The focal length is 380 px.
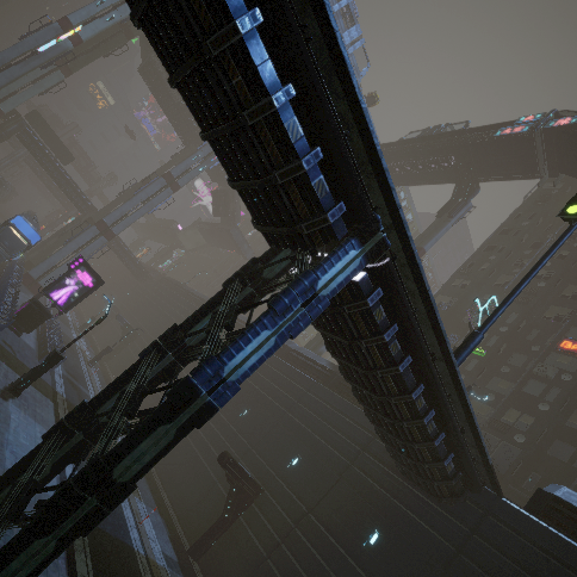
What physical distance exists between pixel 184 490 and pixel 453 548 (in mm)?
15750

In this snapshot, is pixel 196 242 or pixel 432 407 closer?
pixel 432 407

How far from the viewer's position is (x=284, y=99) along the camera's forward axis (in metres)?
7.78

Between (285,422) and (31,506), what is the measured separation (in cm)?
1504

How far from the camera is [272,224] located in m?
10.1

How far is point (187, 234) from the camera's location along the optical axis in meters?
78.7

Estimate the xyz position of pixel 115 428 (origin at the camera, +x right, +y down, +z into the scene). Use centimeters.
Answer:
(-380, 307, 790)

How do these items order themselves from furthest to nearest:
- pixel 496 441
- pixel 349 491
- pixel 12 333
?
pixel 496 441 → pixel 12 333 → pixel 349 491

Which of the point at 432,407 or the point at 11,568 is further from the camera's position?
the point at 432,407

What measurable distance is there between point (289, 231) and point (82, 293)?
65.4 feet

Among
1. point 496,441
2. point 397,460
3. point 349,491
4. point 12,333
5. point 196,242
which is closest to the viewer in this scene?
point 397,460

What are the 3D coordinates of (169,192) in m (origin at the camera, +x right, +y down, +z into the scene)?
(-13.37, -10.63, 42.71)

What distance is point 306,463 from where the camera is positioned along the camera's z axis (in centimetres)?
2073

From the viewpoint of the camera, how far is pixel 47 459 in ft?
27.7

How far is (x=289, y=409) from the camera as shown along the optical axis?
24403 mm

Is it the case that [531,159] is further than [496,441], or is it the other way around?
[531,159]

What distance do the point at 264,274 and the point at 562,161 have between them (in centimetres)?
3555

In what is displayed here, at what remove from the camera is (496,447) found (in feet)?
87.3

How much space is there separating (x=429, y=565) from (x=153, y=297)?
46563 mm

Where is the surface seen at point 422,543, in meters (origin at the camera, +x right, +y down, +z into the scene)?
(5.41, 10.34, 15.19)

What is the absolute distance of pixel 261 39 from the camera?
294 inches

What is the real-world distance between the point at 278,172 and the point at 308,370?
20.8m

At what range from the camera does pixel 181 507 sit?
2207 cm
